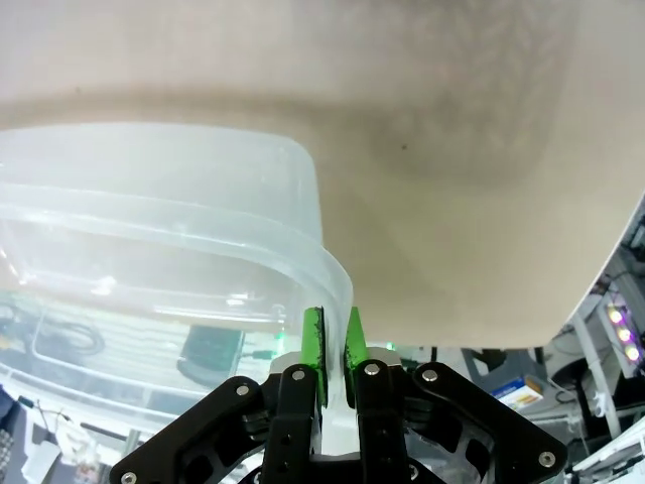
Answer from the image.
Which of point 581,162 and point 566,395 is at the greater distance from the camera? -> point 566,395
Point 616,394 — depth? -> 128.7 cm
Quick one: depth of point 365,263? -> 24.1 cm
